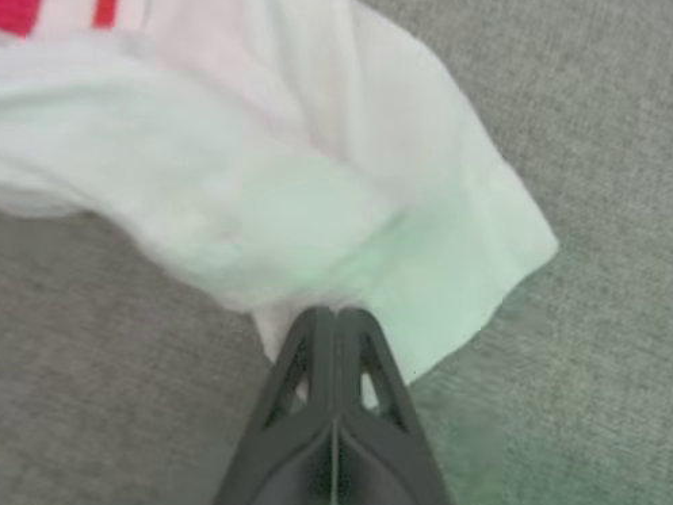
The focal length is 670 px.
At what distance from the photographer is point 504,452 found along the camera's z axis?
4.49 inches

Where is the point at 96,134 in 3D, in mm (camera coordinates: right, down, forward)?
(-31, -15, 85)

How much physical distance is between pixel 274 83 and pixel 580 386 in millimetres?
76

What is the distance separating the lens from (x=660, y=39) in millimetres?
151

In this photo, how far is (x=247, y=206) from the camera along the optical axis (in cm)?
9.4

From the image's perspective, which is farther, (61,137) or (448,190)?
(448,190)

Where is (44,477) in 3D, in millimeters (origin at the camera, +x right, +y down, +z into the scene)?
(-47, 36, 104)

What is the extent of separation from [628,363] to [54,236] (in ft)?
0.349

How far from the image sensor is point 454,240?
118 mm

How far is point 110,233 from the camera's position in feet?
0.389

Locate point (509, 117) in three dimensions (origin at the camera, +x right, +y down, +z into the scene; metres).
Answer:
(0.035, -0.028, 0.137)

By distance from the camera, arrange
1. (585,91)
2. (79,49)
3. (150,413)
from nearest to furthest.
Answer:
(79,49) < (150,413) < (585,91)

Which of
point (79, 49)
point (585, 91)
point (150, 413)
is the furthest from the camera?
point (585, 91)

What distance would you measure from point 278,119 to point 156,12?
30 millimetres

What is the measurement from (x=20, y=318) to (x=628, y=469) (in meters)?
0.108

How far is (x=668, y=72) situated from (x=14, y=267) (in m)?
0.140

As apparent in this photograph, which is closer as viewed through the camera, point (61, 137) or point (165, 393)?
point (61, 137)

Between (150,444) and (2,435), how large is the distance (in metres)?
0.024

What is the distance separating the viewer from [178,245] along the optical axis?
0.092 meters

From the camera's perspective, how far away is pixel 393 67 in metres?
0.126

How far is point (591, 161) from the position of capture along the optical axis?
0.136 meters

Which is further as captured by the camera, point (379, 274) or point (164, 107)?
point (379, 274)

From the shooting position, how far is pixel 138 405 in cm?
10.9
